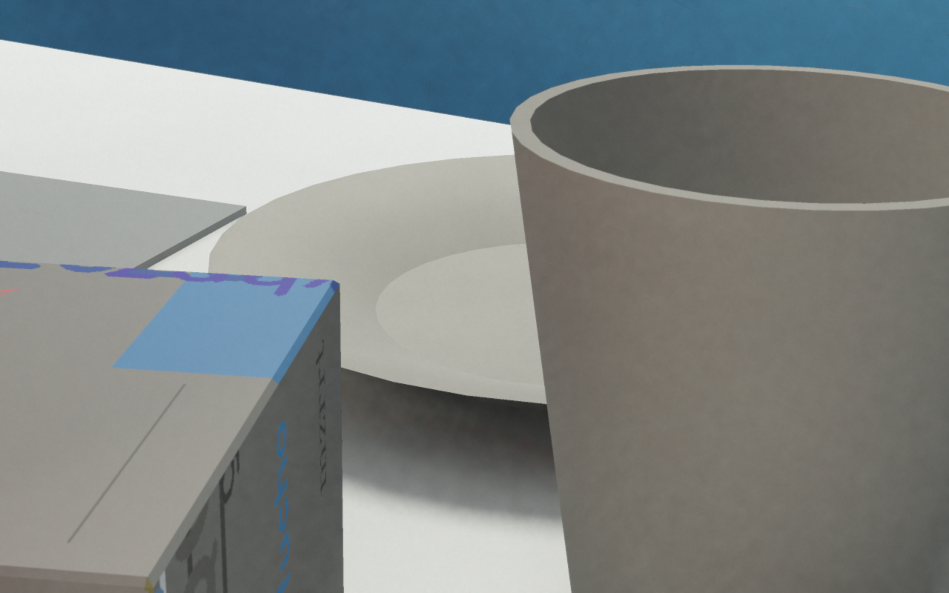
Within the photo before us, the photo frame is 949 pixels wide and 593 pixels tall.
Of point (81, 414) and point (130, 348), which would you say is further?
point (130, 348)

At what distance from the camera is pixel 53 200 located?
507 millimetres

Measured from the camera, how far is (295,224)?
0.450m

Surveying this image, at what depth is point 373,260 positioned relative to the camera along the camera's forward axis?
1.469ft

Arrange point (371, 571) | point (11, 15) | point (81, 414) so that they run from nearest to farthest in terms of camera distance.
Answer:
1. point (81, 414)
2. point (371, 571)
3. point (11, 15)

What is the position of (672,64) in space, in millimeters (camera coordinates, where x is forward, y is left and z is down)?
(794, -85, -100)

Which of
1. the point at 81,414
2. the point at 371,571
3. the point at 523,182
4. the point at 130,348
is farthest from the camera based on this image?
the point at 371,571

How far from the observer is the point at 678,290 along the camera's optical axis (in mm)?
244

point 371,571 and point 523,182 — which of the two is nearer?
point 523,182

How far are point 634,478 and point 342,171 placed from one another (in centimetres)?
29.7

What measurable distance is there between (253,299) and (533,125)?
0.050m

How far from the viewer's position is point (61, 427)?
0.220m

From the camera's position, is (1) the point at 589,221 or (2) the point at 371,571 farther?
(2) the point at 371,571

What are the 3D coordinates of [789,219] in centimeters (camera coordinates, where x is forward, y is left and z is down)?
(23.4, -4.0, -1.0)

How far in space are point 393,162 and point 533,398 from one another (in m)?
0.222

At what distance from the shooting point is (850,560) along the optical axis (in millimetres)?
260

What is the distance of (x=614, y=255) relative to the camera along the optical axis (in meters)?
0.248

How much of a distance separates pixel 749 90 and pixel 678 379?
75mm

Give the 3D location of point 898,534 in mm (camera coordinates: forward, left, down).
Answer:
(260, -60, 33)

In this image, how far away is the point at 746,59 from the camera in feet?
2.542

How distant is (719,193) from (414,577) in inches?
3.27

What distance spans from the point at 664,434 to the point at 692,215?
0.034 m

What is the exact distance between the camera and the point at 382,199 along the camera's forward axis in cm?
47.4
